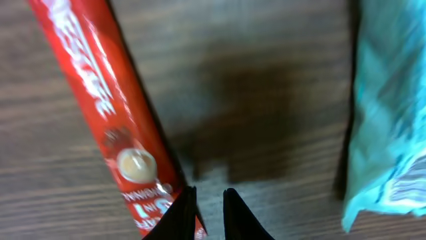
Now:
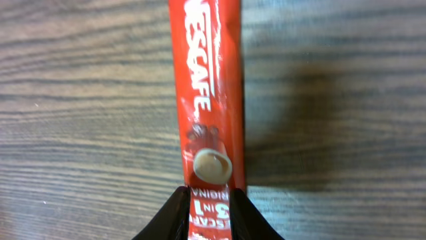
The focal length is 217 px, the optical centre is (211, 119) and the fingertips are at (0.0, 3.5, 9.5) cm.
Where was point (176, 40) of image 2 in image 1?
[56, 51]
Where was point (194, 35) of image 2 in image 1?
[70, 42]
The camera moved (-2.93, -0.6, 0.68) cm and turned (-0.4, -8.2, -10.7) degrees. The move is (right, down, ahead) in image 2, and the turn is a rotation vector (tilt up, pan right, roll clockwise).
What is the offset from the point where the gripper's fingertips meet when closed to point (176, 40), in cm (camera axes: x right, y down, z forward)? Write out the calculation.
Same point in image 1: (56, 51)
Lens distortion: small
Corrected for the turn = (56, 51) rotated by (0.4, 8.2, 10.7) degrees = (112, 32)
Disparity in x = 112 - 176 = -64 px
Pixels from centre = 112 - 211 = -99 px
Depth = (focal length * move right - pixels from centre * move ahead) / disparity = (217 * (-2.93) - (-99) * 0.68) / (-64) = (-635.81 - (-67.32)) / (-64) = -568.49 / (-64) = 8.9 cm
Right of the camera = (x - centre x) * depth / focal length = (176 - 211) * 8.9 / 217 = -1.4 cm
Down from the camera = (y - centre y) * depth / focal length = (40 - 119) * 8.9 / 217 = -3.2 cm
Offset = (right, down, depth) - fingertips = (-1.4, -3.2, 8.9) - (0.0, 3.5, 9.5) = (-1.4, -6.7, -0.6) cm
Between the fingers? no
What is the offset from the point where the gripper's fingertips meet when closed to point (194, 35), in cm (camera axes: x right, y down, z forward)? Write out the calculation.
Same point in image 1: (70, 42)
Lens distortion: small
Corrected for the turn = (70, 42) rotated by (0.4, 8.2, 10.7) degrees = (125, 26)
Disparity in x = 125 - 194 = -69 px
Pixels from centre = 125 - 211 = -86 px
Depth = (focal length * move right - pixels from centre * move ahead) / disparity = (217 * (-2.93) - (-86) * 0.68) / (-69) = (-635.81 - (-58.48)) / (-69) = -577.33 / (-69) = 8.4 cm
Right of the camera = (x - centre x) * depth / focal length = (194 - 211) * 8.4 / 217 = -0.7 cm
Down from the camera = (y - centre y) * depth / focal length = (35 - 119) * 8.4 / 217 = -3.3 cm
Offset = (right, down, depth) - fingertips = (-0.7, -3.3, 8.4) - (0.0, 3.5, 9.5) = (-0.7, -6.8, -1.1) cm
Between the fingers? no
